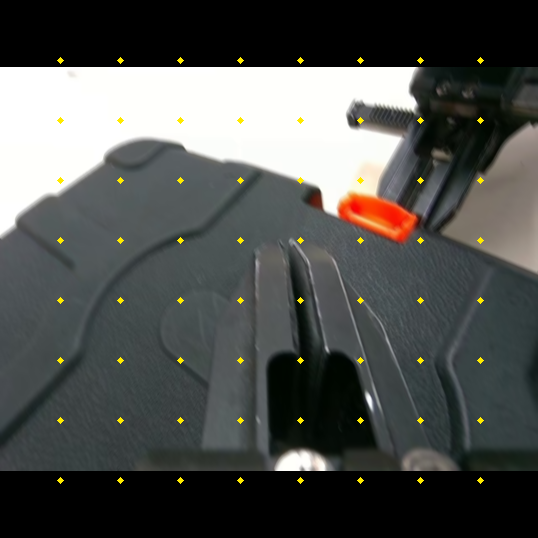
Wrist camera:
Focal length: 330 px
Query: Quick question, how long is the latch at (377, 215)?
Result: Best guess, 3.0 cm.
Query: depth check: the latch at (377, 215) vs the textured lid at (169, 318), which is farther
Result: The latch is the farther one.
